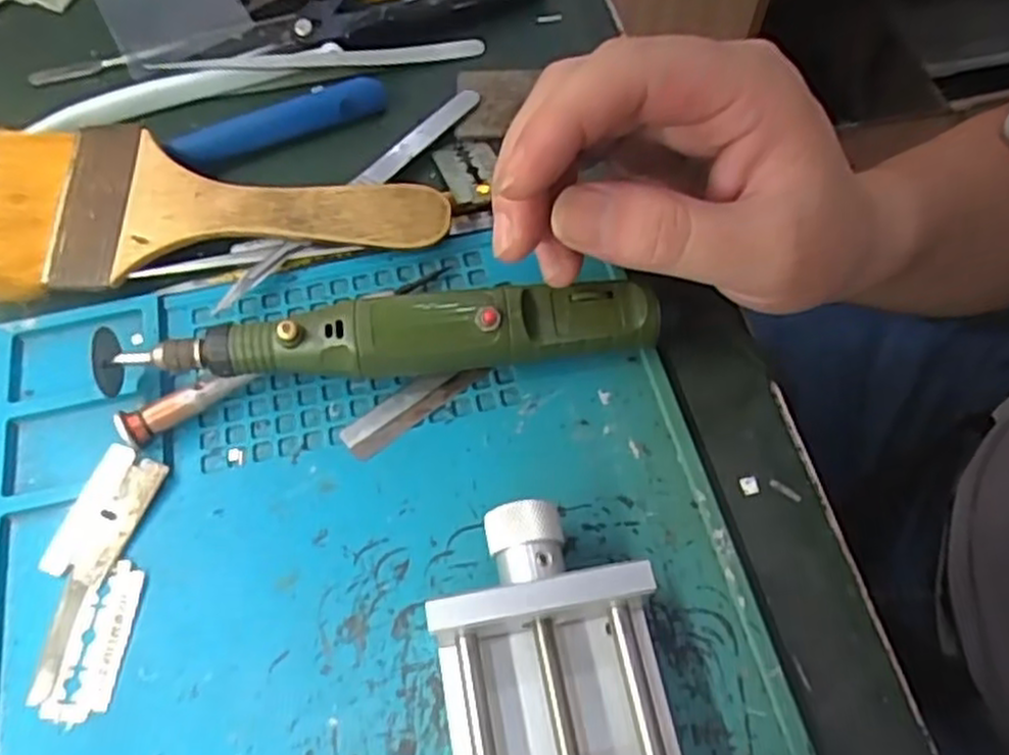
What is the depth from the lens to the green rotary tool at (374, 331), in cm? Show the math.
Edges: (89, 363), (658, 313)
True span across the line of sight ≈ 17.9 cm
Span in the image = √((658 − 89)² + (363 − 313)²) = 571 px
Focal length ≈ 770 px
Distance = focal length × true span ÷ span in the image = 770 × 17.9 ÷ 571 = 24.1 cm
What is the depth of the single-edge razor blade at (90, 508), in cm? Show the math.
Edges: (129, 446), (47, 574)
True span across the line of sight ≈ 4.6 cm
Span in the image = √((129 − 47)² + (574 − 446)²) = 152 px
Distance = focal length × true span ÷ span in the image = 770 × 4.6 ÷ 152 = 23.3 cm
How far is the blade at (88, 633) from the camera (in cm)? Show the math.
Edges: (143, 570), (53, 723)
True span across the line of sight ≈ 4.9 cm
Span in the image = √((143 − 53)² + (723 − 570)²) = 178 px
Distance = focal length × true span ÷ span in the image = 770 × 4.9 ÷ 178 = 21.2 cm
